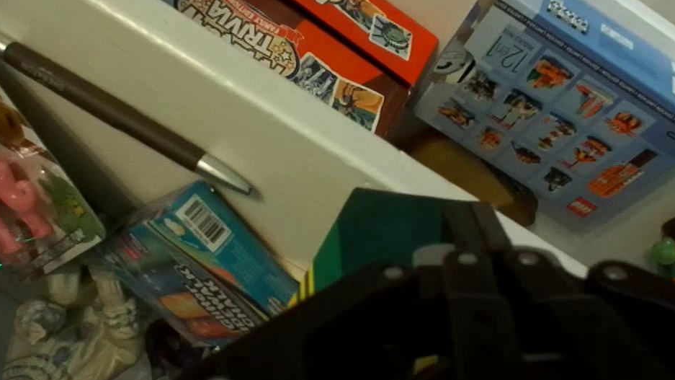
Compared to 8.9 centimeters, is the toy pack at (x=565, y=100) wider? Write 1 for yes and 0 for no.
1
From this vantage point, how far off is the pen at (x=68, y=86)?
21.5 centimeters.
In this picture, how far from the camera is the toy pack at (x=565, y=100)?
39.6 centimeters.
